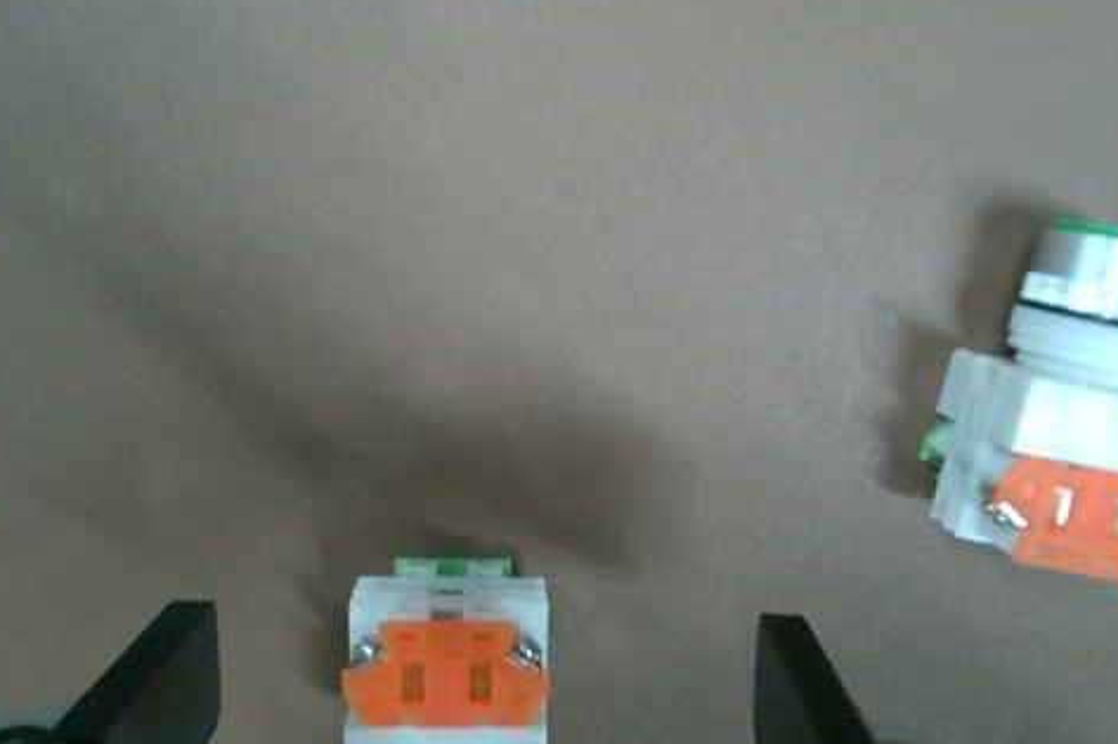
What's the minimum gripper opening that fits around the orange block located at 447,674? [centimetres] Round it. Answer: That'd be about 2 centimetres.
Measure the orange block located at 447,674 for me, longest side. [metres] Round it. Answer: My estimate is 0.03 metres.
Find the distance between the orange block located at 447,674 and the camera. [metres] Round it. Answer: Roughly 0.16 metres.
